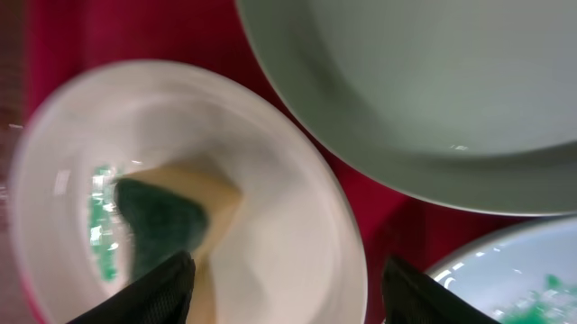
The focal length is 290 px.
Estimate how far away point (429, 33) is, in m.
0.113
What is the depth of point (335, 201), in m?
0.126
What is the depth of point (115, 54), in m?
0.150
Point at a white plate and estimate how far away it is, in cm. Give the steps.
Pixel: (499, 268)
Edge pixels: (496, 231), (526, 301)
Span in pixels = sqrt((526 - 496)^2 + (301 - 231)^2) = 76 px
True span ≈ 3.3 cm
Distance = focal length * true span / span in pixels = 290 * 3.3 / 76 = 12.6 cm
